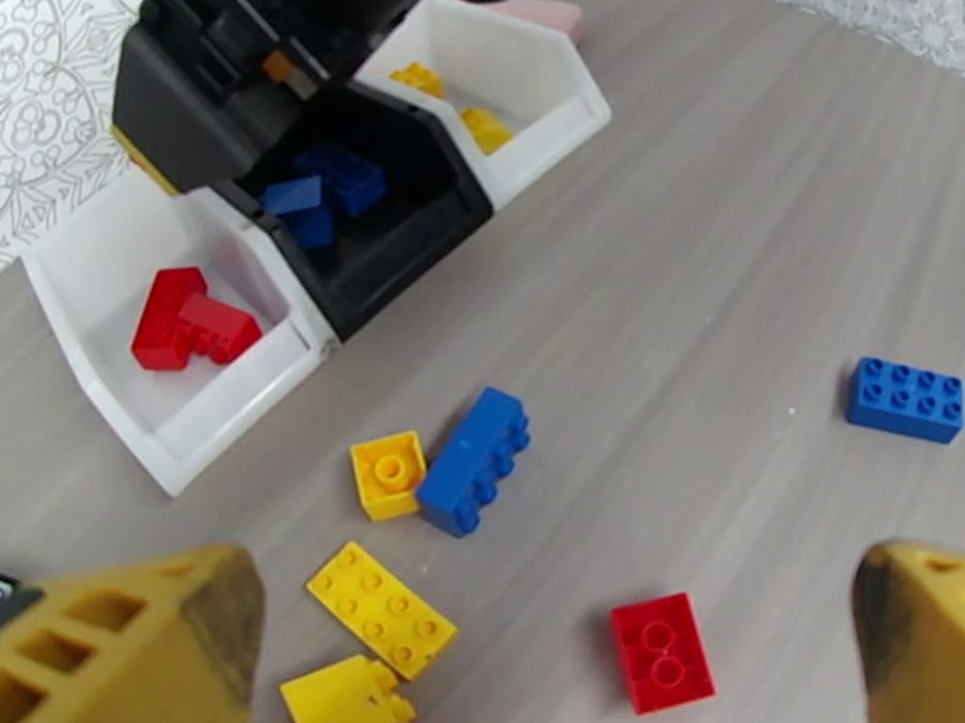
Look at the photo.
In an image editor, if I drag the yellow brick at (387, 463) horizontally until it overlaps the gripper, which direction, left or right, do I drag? right
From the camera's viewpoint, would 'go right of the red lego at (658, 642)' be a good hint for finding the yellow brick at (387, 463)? no
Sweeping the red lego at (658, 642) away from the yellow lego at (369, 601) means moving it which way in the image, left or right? right
